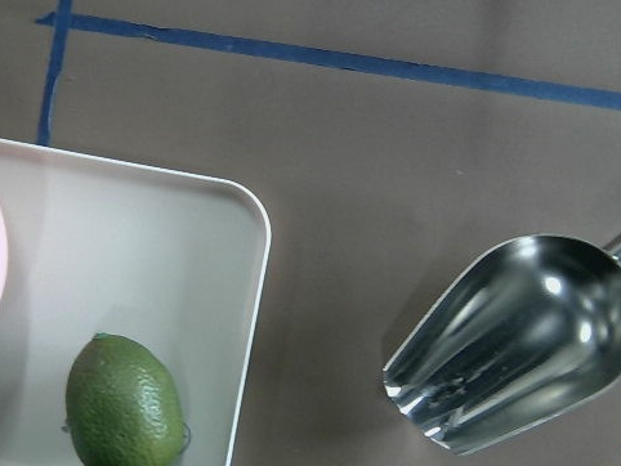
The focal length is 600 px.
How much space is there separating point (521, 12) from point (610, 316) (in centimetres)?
18.6

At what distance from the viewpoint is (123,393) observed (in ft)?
1.09

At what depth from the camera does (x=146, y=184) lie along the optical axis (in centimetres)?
38.6

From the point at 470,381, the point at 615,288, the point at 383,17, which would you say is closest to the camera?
the point at 615,288

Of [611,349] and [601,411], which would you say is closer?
[611,349]

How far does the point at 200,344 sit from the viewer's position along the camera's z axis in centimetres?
38.1

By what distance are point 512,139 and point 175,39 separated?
0.22 metres

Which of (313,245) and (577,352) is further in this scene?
(313,245)

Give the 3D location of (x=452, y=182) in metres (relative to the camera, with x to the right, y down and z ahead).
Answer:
(0.087, -0.031, 0.372)

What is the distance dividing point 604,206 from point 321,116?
17.9 cm

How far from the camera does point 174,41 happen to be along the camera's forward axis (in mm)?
387

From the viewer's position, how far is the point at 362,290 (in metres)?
0.38

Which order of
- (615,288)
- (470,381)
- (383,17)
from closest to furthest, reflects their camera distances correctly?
(615,288) < (470,381) < (383,17)

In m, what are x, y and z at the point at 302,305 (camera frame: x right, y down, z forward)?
(-0.005, 0.047, 0.379)

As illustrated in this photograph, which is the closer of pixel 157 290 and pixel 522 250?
pixel 522 250

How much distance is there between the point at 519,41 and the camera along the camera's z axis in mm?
369

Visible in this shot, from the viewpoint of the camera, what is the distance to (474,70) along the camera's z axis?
371mm

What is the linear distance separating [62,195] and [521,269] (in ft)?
0.95

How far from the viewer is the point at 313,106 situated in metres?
0.38

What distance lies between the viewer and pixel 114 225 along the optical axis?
1.270 feet

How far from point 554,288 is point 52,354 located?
31.7 cm

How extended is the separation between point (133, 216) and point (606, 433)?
1.062 feet

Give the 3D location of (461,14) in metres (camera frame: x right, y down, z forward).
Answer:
(0.092, -0.132, 0.372)
